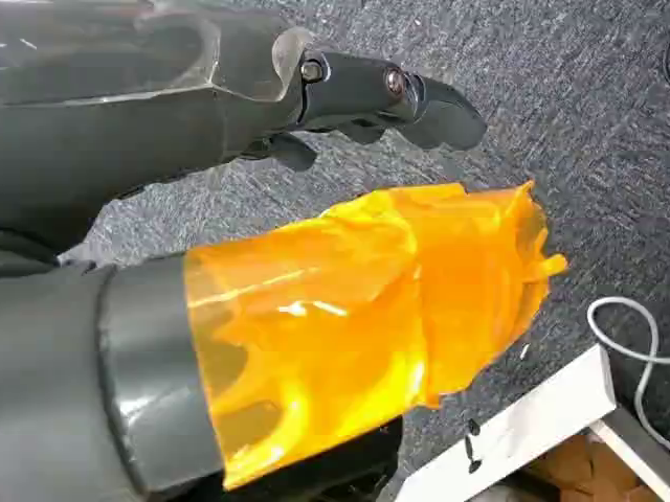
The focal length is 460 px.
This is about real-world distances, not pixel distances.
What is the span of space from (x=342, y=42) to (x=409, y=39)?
0.302ft

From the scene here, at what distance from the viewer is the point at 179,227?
2.601 feet

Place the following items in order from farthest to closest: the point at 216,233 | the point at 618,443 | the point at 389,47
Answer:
the point at 216,233
the point at 389,47
the point at 618,443

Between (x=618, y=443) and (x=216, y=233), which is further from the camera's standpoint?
(x=216, y=233)

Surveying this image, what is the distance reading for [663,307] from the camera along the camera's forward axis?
18.18 inches

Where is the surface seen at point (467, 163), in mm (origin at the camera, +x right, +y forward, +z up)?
(161, 541, 106)

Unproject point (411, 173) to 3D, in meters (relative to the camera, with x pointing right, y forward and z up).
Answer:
(0.099, 0.578, 0.100)

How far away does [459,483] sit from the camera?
0.512 meters

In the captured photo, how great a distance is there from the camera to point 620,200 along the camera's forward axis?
0.466 meters

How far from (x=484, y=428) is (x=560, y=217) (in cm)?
28.6

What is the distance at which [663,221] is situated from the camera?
44.9 cm

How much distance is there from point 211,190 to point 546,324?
1.750 ft

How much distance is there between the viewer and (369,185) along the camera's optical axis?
61.1cm

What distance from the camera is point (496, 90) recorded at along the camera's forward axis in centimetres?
51.0

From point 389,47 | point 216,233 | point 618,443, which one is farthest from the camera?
point 216,233

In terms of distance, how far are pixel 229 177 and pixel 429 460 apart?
1.707ft

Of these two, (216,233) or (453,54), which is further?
(216,233)

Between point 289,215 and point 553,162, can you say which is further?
point 289,215

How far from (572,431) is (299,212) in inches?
17.36

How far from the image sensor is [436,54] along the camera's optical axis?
53.7 cm

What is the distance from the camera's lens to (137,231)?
845 millimetres

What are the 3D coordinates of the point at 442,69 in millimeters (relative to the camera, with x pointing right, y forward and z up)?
(129, 537, 217)

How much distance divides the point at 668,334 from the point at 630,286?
63 mm
